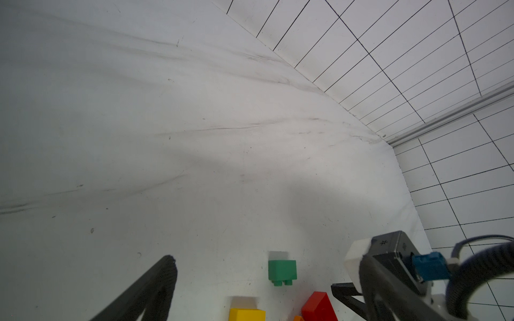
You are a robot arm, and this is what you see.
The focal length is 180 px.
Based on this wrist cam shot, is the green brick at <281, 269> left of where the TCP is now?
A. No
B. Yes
A. No

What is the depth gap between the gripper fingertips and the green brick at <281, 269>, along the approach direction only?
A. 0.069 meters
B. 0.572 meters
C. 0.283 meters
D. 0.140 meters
A. 0.069 meters

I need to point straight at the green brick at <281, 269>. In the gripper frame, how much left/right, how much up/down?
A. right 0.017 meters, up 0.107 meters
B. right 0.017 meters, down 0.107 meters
B. right 0.017 meters, down 0.107 meters

